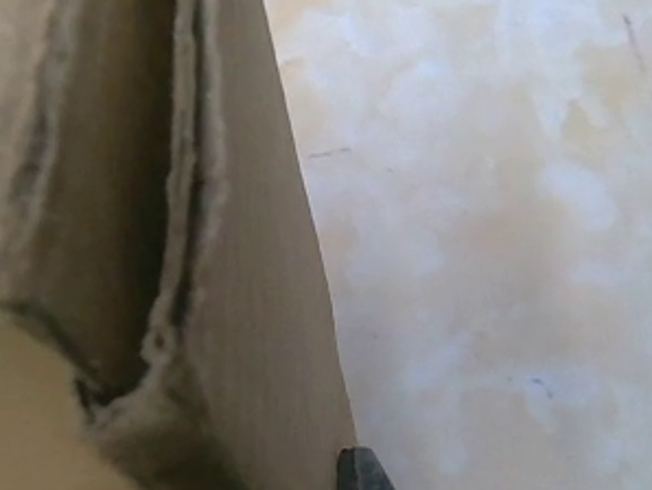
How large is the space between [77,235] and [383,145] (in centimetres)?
20.9

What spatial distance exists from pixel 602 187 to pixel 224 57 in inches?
7.30

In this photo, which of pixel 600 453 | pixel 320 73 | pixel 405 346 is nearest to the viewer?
pixel 600 453

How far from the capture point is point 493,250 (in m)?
0.24

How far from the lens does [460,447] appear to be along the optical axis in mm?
213

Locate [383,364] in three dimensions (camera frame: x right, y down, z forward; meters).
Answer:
(0.016, 0.032, 0.227)

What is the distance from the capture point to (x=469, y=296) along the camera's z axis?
0.23 meters

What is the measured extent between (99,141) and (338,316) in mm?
180

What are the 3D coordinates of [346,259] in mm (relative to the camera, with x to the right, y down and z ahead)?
(6, 4, 244)

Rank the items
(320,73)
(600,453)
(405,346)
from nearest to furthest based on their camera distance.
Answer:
(600,453)
(405,346)
(320,73)

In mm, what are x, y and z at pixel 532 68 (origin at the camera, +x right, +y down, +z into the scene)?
(61, -51, 261)

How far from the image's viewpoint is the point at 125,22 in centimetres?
6.8

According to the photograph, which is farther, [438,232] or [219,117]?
[438,232]

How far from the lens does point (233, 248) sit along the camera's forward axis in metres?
0.07

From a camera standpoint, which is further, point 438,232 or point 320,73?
point 320,73

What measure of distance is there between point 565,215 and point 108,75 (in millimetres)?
193

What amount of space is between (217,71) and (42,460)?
6.20 inches

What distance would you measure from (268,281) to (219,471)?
3.0 cm

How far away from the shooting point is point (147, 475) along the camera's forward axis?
0.06 meters

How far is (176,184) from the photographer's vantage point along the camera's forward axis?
68mm

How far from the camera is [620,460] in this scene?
0.20 meters

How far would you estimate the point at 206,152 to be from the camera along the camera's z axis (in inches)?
2.70

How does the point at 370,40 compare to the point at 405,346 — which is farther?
the point at 370,40
